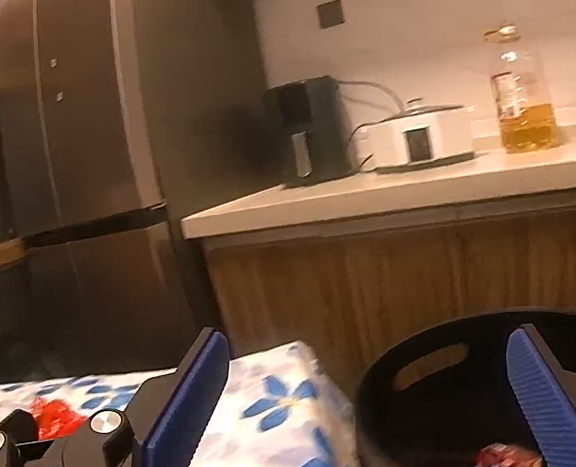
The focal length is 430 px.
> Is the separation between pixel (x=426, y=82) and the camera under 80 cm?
No.
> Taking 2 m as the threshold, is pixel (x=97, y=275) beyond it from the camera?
No.
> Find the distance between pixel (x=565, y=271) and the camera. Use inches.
27.4
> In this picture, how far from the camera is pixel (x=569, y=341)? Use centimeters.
31.4
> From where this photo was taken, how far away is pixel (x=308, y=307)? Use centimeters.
97.6
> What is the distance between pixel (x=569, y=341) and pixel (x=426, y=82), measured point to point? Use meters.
1.105
